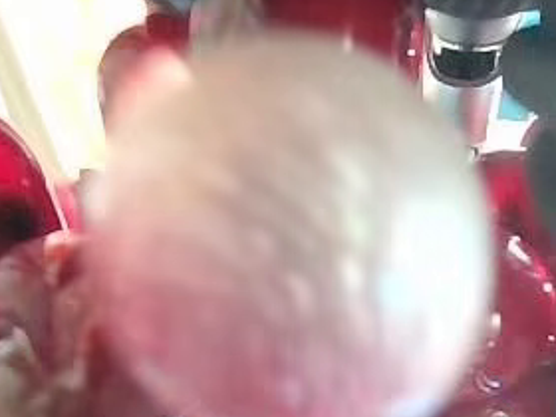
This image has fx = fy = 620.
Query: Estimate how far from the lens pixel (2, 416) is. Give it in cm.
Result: 6.5
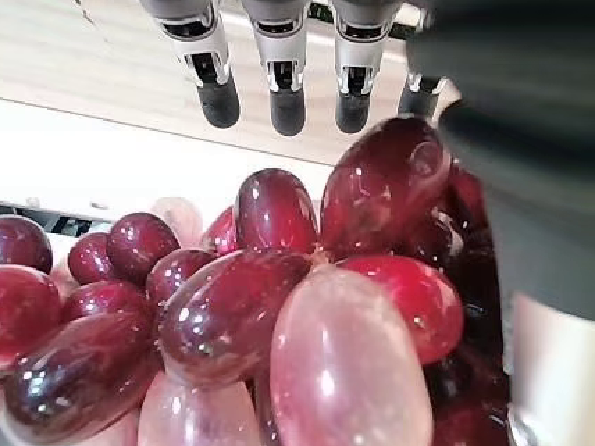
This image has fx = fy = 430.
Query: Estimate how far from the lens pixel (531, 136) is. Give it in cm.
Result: 5.4
